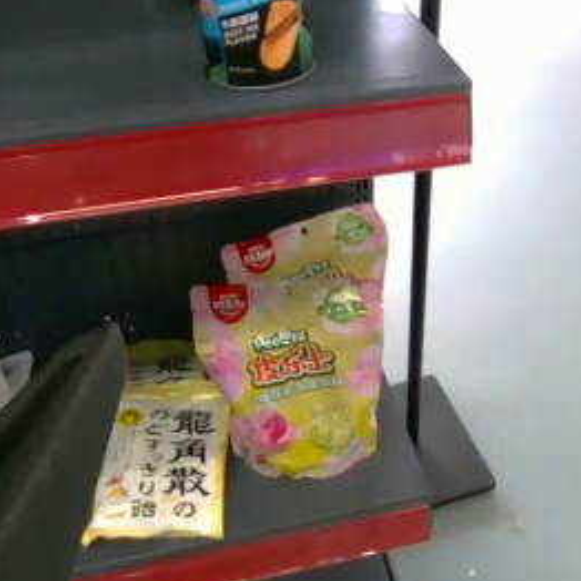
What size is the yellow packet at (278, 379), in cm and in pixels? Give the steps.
True size ≈ 15.6 cm
Opposite edges: (213, 379), (380, 379)
Apparent size = 380 − 213 = 167 px
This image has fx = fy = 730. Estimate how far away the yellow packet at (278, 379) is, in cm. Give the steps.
Depth = focal length × true size ÷ apparent size = 730 × 15.6 ÷ 167 = 68.2 cm
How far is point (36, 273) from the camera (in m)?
0.781
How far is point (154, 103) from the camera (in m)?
0.402
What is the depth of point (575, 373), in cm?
162.1
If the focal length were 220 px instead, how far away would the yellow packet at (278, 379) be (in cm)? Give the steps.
Depth = focal length × true size ÷ apparent size = 220 × 15.6 ÷ 167 = 20.6 cm
